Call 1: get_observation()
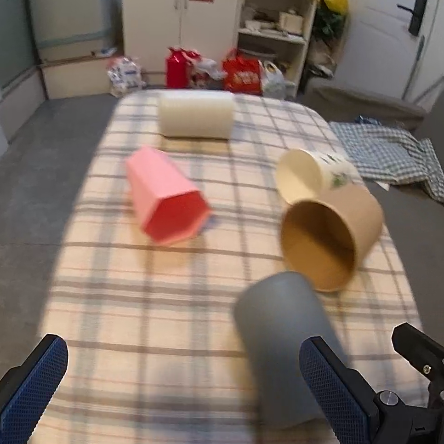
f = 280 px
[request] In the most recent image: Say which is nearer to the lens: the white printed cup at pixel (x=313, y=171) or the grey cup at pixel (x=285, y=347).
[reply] the grey cup
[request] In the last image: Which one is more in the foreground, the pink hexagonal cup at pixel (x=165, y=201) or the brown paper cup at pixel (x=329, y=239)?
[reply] the pink hexagonal cup
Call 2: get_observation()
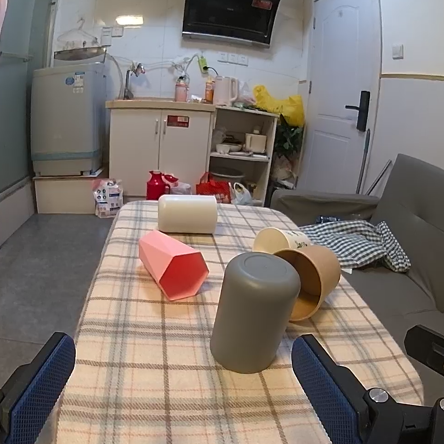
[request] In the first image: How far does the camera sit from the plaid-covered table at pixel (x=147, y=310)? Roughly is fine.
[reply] 239mm
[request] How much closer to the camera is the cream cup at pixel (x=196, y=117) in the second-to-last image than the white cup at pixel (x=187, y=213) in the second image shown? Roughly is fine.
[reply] 143mm
